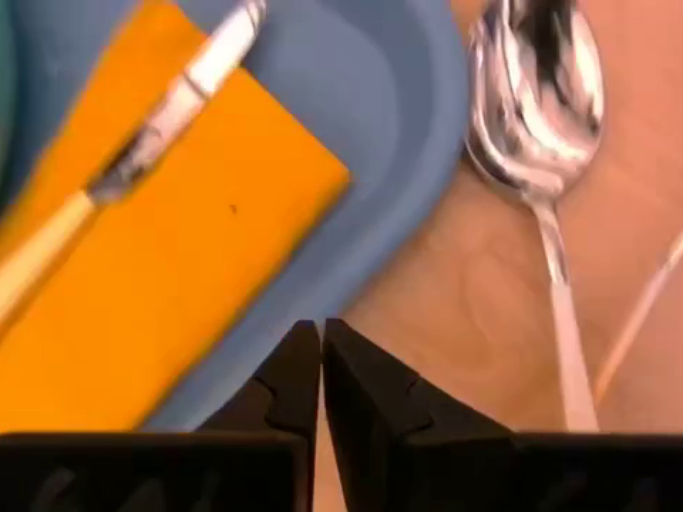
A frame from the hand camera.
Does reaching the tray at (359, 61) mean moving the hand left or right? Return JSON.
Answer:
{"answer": "right"}
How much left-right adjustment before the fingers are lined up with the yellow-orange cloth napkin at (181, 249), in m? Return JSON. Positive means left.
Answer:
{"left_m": 0.049}
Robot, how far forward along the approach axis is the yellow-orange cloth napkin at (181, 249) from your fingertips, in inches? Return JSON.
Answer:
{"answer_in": 3.5}
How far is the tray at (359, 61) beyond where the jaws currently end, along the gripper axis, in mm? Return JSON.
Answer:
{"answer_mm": 98}
